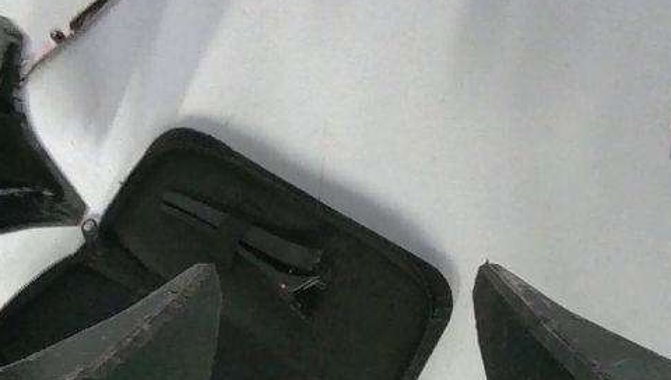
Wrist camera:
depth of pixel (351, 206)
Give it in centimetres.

Roughly 36 cm from the viewpoint.

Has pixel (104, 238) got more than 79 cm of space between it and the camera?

No.

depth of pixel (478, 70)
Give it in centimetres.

Around 38 cm.

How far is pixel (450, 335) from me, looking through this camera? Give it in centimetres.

Somewhere near 33 cm.

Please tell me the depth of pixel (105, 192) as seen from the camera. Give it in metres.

That's 0.39 m.

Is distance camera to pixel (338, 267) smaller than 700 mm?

Yes.

